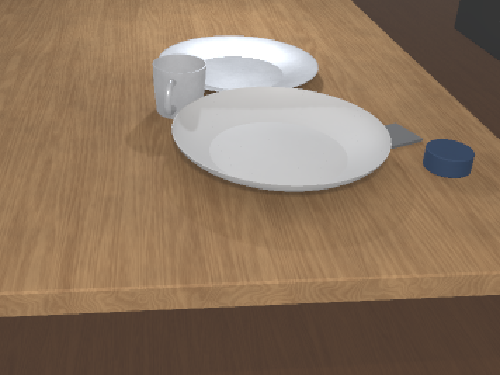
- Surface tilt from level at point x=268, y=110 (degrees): 28
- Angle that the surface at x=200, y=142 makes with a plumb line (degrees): 64
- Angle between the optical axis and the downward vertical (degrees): 58
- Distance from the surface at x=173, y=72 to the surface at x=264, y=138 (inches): 7.1
